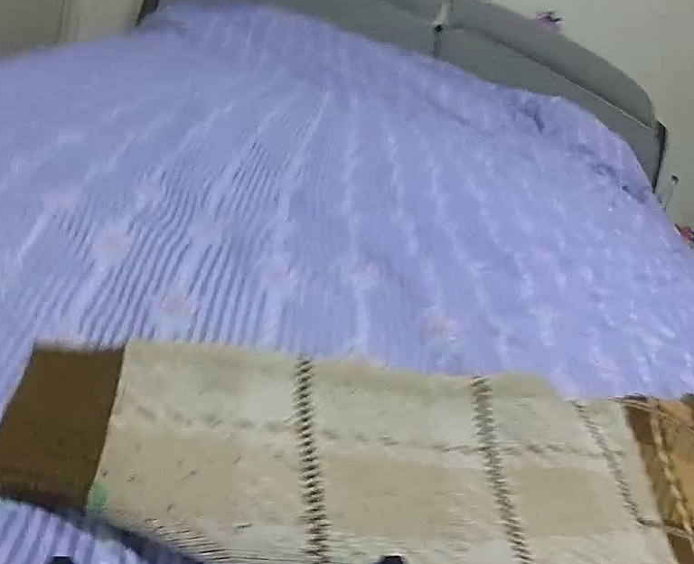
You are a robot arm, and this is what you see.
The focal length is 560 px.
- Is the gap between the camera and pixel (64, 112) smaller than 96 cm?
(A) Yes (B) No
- (A) Yes
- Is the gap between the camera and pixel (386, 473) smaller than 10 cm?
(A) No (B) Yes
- (A) No
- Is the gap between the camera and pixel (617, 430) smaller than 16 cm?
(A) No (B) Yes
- (A) No
